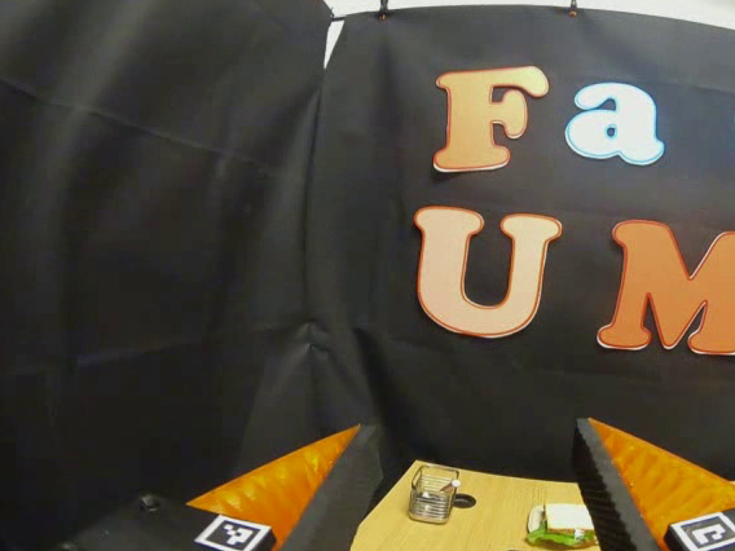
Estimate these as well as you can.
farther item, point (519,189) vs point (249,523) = point (519,189)
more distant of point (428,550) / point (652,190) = point (652,190)
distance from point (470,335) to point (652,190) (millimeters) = 553
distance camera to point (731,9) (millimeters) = 622
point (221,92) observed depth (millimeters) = 697
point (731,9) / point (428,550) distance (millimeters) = 1740
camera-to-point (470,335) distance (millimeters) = 898
